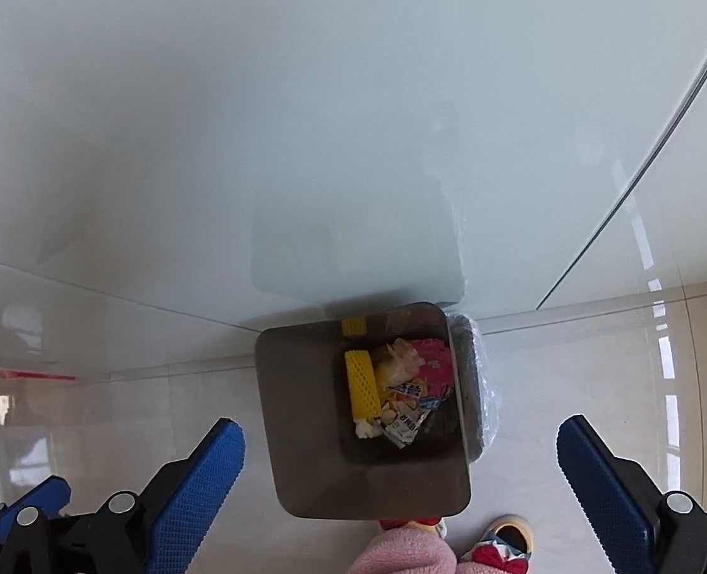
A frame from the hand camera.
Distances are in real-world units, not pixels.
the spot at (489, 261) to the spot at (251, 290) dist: 19.2 cm.
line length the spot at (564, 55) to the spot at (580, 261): 27.0 cm.
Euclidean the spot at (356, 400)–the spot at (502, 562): 39.7 cm.
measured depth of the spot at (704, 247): 28.3 cm.
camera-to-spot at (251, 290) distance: 30.9 cm.
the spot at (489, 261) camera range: 29.2 cm.
